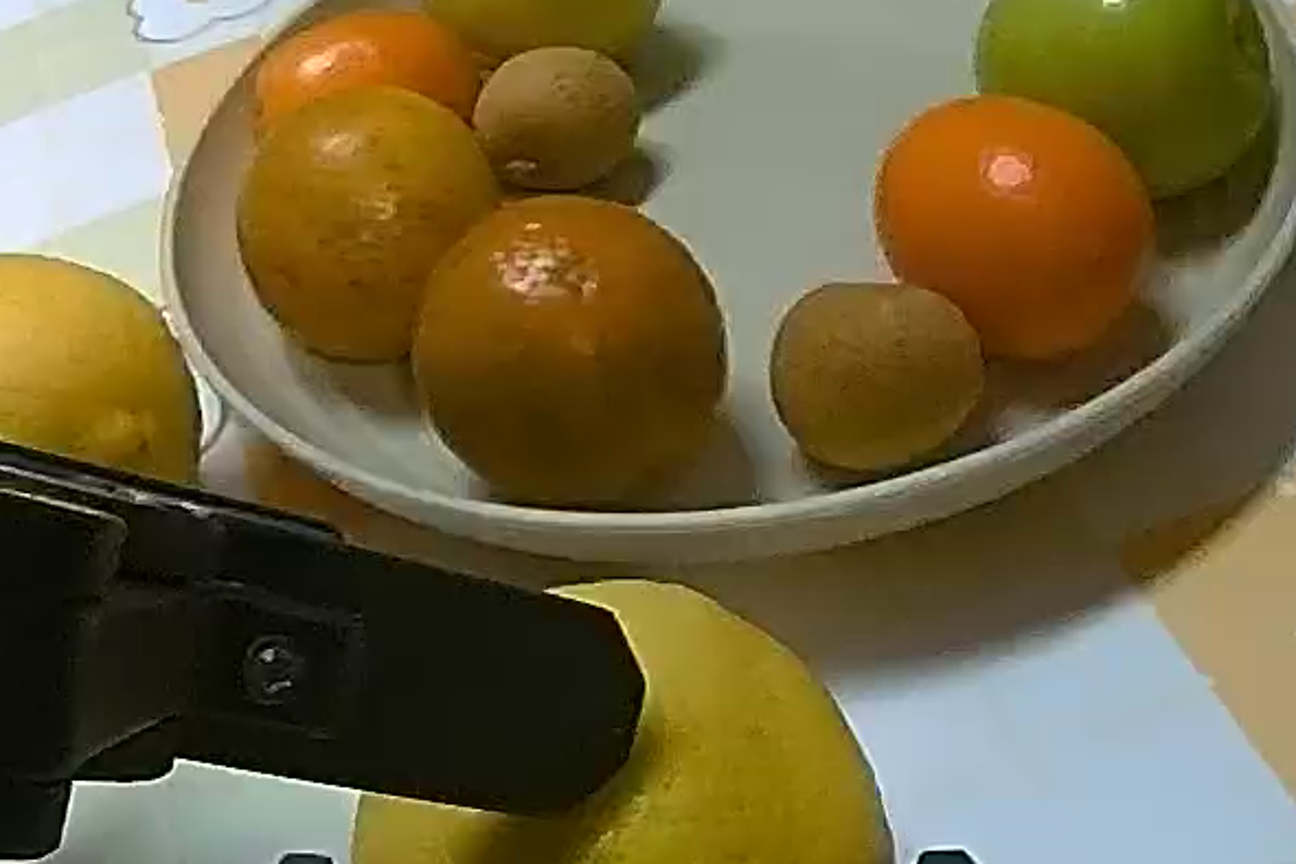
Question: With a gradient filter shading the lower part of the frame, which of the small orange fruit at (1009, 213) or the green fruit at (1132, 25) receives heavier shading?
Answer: the small orange fruit

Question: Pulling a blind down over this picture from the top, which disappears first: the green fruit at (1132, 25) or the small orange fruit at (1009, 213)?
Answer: the green fruit

